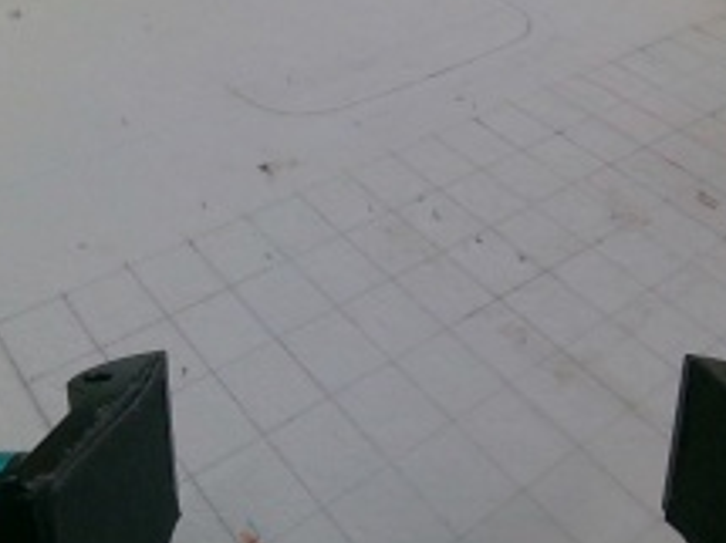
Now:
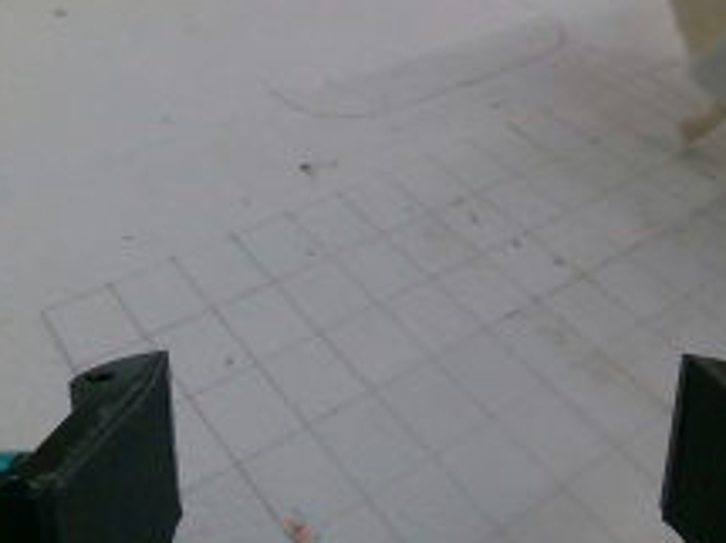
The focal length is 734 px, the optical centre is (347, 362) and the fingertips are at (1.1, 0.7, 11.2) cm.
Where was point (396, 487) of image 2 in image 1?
[353, 496]
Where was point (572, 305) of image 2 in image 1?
[535, 301]
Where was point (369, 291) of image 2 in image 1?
[328, 294]
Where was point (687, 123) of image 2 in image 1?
[654, 110]
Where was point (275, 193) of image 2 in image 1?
[233, 195]
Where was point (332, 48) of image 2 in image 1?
[294, 44]
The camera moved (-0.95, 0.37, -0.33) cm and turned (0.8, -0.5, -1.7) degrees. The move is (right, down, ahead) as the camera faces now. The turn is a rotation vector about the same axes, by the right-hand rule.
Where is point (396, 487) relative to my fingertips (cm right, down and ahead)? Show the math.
In image 1: (353, 496)
Lens distortion: small
Without the rotation = (353, 496) rotated by (-0.8, 0.5, 1.7) degrees = (355, 507)
Disparity in x = 355 - 396 = -41 px
Pixels from centre = 355 - 347 = 8 px
Depth = (focal length * move right - pixels from centre * move ahead) / disparity = (734 * (-0.95) - 8 * (-0.33)) / (-41) = (-697.3 - (-2.64)) / (-41) = -694.66 / (-41) = 16.9 cm
Right of the camera = (x - centre x) * depth / focal length = (396 - 347) * 16.9 / 734 = 1.1 cm
Down from the camera = (y - centre y) * depth / focal length = (487 - 362) * 16.9 / 734 = 2.9 cm
From the fingertips = (right, down, depth) - fingertips = (1.1, 2.9, 16.9) - (1.1, 0.7, 11.2) = (0.0, 2.2, 5.7) cm
Between the fingers? no
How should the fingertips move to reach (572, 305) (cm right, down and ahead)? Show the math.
In image 1: (535, 301)
Lens distortion: small
Without the rotation = (535, 301) rotated by (-0.8, 0.5, 1.7) degrees = (543, 317)
Disparity in x = 543 - 572 = -29 px
Pixels from centre = 543 - 347 = 196 px
Depth = (focal length * move right - pixels from centre * move ahead) / disparity = (734 * (-0.95) - 196 * (-0.33)) / (-29) = (-697.3 - (-64.68)) / (-29) = -632.62 / (-29) = 21.8 cm
Right of the camera = (x - centre x) * depth / focal length = (572 - 347) * 21.8 / 734 = 6.7 cm
Down from the camera = (y - centre y) * depth / focal length = (305 - 362) * 21.8 / 734 = -1.7 cm
From the fingertips = (right, down, depth) - fingertips = (6.7, -1.7, 21.8) - (1.1, 0.7, 11.2) = (5.6, -2.4, 10.6) cm
Between the fingers? no
